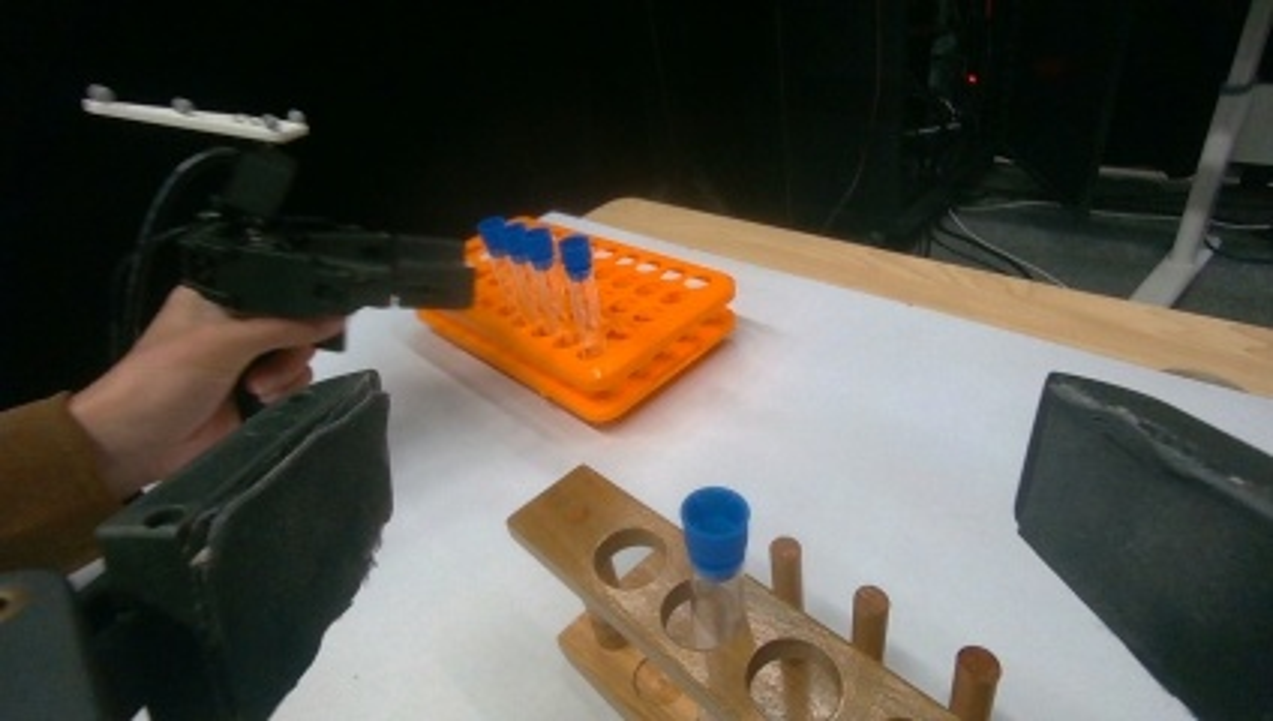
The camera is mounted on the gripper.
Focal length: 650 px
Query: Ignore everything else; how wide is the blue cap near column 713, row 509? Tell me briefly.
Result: Close to 1.4 cm.
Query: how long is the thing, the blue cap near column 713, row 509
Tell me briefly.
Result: About 2.1 cm, I think.
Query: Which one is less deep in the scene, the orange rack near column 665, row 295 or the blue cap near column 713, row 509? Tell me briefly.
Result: the blue cap
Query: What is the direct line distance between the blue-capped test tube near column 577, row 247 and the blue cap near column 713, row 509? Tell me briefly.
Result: Roughly 19.7 cm.
